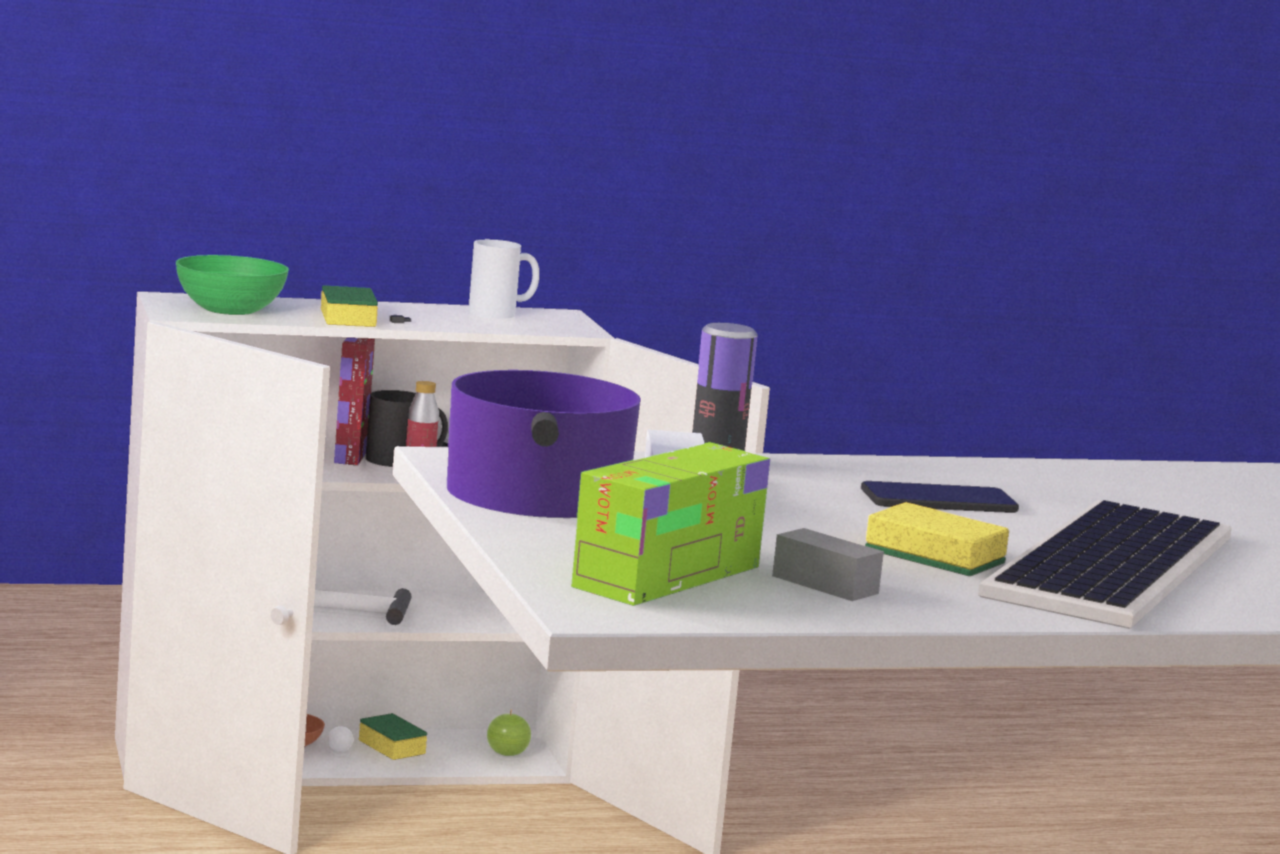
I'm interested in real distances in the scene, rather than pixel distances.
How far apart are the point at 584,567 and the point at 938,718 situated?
2582mm

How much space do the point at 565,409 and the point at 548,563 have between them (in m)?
0.309

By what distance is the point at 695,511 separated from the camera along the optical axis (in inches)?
82.46

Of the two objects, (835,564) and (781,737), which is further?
(781,737)

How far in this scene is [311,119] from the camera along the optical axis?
4.758 m

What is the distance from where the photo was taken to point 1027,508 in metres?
2.479

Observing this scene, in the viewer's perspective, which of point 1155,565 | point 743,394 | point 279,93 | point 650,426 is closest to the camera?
point 1155,565

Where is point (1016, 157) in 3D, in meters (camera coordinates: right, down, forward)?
(0.739, -0.529, 5.140)

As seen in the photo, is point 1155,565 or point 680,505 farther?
point 1155,565

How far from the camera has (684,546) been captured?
2092mm

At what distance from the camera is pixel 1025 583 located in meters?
2.158

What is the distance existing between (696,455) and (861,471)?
1.455 feet

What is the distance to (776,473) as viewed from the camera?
2.522 metres

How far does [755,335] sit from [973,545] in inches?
15.02

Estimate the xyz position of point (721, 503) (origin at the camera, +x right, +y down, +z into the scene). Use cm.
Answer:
(6.6, 6.2, 212.4)

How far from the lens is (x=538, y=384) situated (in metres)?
2.424

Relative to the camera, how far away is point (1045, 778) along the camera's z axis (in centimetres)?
431.5
